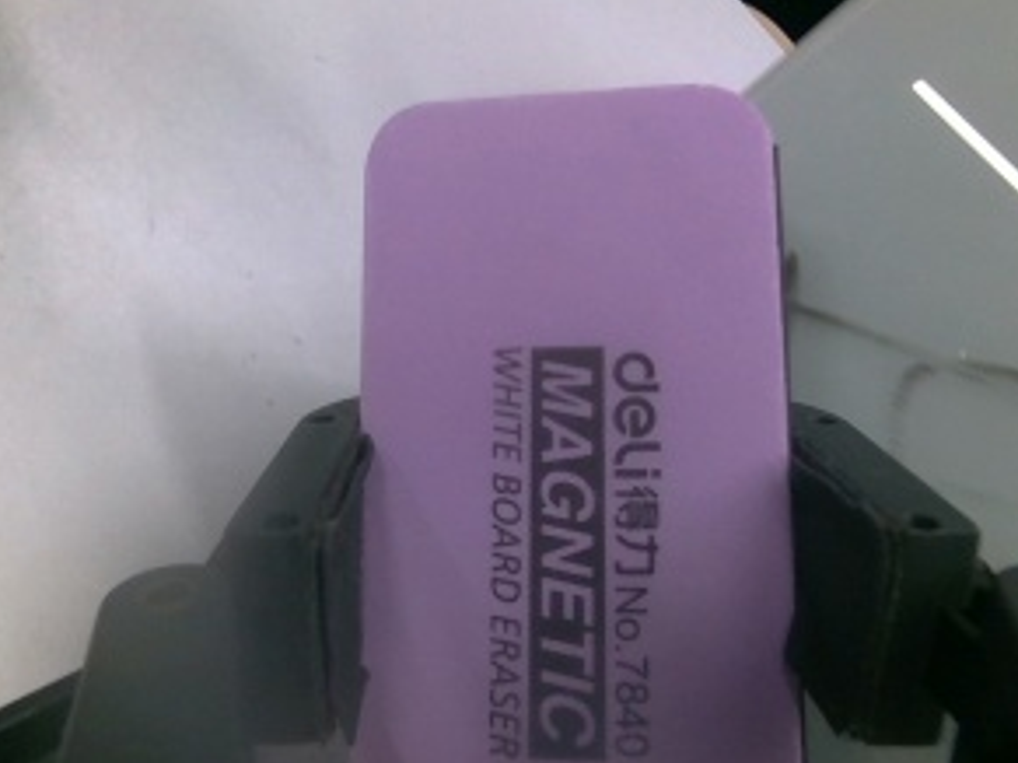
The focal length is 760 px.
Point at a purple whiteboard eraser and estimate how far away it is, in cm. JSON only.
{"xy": [582, 701], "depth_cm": 7.3}
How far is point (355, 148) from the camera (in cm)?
19.6
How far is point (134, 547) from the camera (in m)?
0.12
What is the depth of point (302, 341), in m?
0.15
